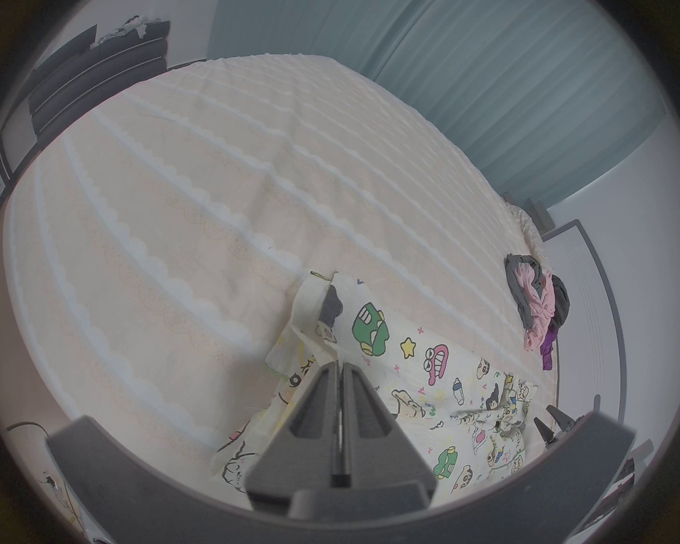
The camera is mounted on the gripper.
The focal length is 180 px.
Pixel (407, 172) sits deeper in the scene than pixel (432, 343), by 15.0 centimeters.
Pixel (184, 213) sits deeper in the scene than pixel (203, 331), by 2.1 centimeters.
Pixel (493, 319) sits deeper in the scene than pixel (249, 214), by 13.7 centimeters.
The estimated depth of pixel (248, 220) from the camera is 16.2 centimeters.
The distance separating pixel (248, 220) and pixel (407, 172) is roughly 33.4 centimeters.
